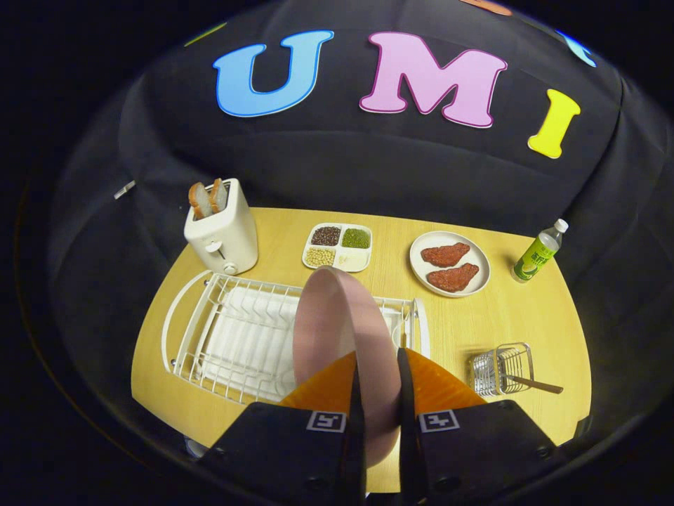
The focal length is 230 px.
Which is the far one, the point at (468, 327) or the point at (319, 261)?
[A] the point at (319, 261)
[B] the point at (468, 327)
A
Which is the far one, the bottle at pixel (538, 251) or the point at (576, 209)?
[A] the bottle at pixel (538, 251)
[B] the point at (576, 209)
B
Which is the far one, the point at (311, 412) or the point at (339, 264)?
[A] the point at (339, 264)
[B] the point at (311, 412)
A
